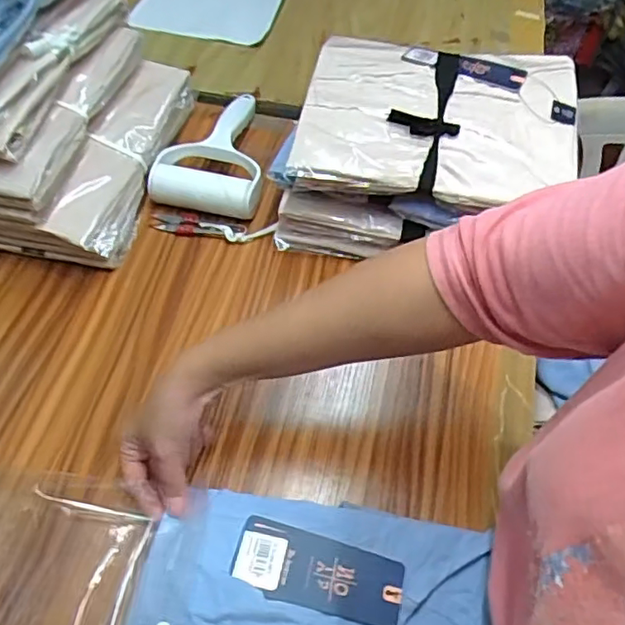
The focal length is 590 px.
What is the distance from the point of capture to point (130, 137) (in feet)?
2.043

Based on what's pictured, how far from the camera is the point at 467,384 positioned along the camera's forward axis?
0.543m

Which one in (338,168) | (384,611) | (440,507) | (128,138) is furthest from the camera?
(128,138)

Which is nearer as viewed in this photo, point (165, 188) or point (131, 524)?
point (131, 524)

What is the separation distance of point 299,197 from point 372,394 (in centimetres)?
20.4

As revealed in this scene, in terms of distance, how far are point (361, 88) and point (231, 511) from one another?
40.1 centimetres

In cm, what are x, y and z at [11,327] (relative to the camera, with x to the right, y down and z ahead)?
(-28.7, 1.5, 56.7)

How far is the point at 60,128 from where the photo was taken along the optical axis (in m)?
0.555

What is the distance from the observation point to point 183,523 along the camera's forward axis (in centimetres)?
43.9

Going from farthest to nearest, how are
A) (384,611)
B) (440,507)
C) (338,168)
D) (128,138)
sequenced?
(128,138)
(338,168)
(440,507)
(384,611)

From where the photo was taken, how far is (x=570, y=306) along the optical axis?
0.306m

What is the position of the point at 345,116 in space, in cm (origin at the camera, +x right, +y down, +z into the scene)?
(3.0, -18.2, 55.4)

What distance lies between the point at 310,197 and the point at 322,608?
14.19 inches

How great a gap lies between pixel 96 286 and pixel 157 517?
248mm

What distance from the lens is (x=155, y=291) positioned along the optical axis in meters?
0.595

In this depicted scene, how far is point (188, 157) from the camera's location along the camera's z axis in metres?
0.646

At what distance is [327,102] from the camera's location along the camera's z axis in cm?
56.4

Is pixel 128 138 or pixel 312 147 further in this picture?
pixel 128 138

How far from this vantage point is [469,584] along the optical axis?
1.401 feet

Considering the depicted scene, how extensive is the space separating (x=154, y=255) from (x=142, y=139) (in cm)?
12.5

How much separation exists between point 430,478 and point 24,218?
42.7 cm

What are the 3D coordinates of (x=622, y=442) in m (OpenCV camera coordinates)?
(0.120, 0.050, 0.229)

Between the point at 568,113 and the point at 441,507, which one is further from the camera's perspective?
the point at 568,113
